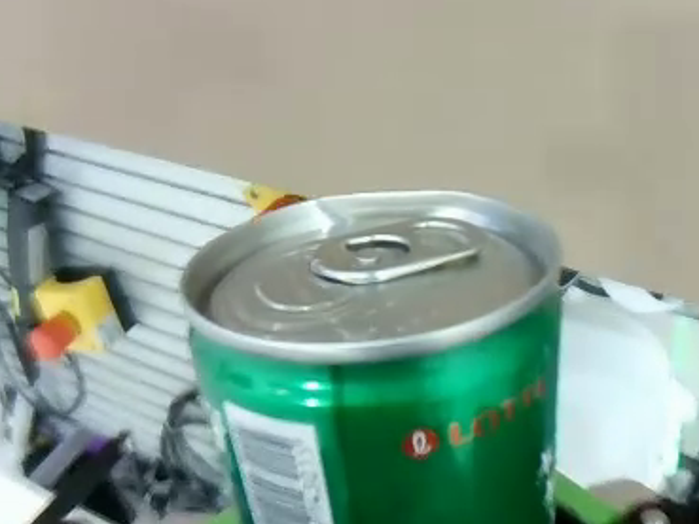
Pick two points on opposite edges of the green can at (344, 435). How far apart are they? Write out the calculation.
Actual size ≈ 4.4 cm
Edge pixels: (227, 443), (554, 422)
Size in pixels = sqrt((554 - 227)^2 + (443 - 422)^2) = 328 px
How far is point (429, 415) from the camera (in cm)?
7.7
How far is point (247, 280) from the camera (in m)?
0.091
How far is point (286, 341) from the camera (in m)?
0.076
